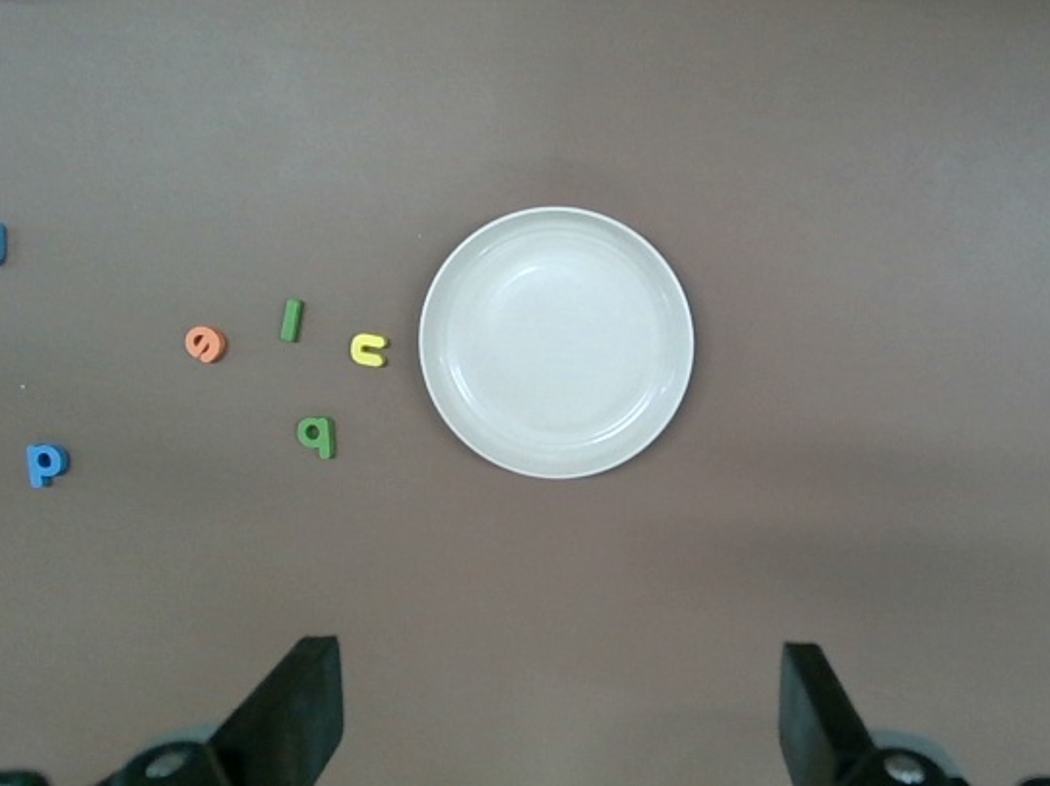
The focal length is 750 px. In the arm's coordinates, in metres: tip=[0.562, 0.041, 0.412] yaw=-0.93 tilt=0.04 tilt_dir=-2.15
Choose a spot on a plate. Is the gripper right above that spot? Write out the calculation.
Plate: at (558, 326)
Where the gripper would land: (590, 383)
Gap right in the picture ≈ -0.022 m
Gap up in the picture ≈ 0.044 m
Picture right, in the arm's axes = (cos(yaw), sin(yaw)) = (cos(-0.93), sin(-0.93)) = (0.598, -0.802)
Picture up, in the arm's axes = (-sin(yaw), cos(yaw)) = (0.802, 0.598)
Move = gap right × picture right + gap up × picture up = -0.022 × (0.598, -0.802) + 0.044 × (0.802, 0.598) = (0.022, 0.044) m
New position = tip + move = (0.562, 0.041) + (0.022, 0.044) = (0.584, 0.085) m
Length of the move = √(0.022² + 0.044²) = 0.049 m
Lined up (within 0.02 m)? 0.049 ≥ 0.02, so no
